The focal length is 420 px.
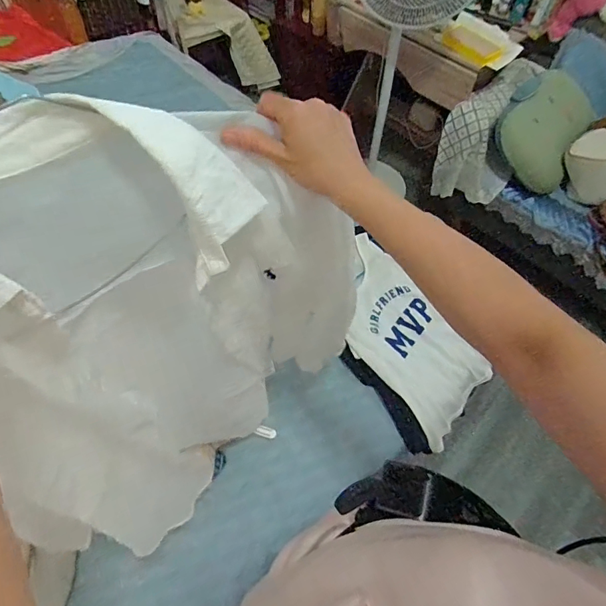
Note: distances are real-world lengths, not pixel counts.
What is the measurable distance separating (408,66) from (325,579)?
1.635 meters

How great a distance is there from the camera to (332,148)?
0.369 metres

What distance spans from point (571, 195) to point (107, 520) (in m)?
1.633

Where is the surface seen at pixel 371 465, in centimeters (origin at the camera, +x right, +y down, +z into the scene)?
(14.5, 33.6, 89.1)

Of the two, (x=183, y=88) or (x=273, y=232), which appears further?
(x=183, y=88)

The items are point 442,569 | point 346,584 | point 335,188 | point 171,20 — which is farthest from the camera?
point 171,20

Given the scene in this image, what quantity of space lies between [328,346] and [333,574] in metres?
0.456

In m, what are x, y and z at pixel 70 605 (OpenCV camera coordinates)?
(-0.389, 0.506, 0.755)

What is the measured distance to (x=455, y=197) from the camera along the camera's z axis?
5.172 feet

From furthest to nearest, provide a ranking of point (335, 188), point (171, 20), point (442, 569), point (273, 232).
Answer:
point (171, 20) > point (273, 232) > point (335, 188) > point (442, 569)

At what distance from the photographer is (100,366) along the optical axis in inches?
18.50

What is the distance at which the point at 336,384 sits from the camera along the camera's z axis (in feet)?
3.116

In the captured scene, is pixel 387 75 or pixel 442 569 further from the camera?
pixel 387 75

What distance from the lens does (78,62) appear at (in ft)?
5.235

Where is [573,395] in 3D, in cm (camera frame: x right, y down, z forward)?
(20.7, 7.0, 31.5)

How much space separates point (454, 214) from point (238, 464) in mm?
1246

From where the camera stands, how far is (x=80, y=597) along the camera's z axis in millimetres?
759

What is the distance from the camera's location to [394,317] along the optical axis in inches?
40.42

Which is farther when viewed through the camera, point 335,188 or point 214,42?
point 214,42

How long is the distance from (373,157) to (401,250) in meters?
1.516

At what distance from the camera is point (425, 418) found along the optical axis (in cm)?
95.0

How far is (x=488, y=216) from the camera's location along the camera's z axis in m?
1.524

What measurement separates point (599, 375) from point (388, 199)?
0.717ft
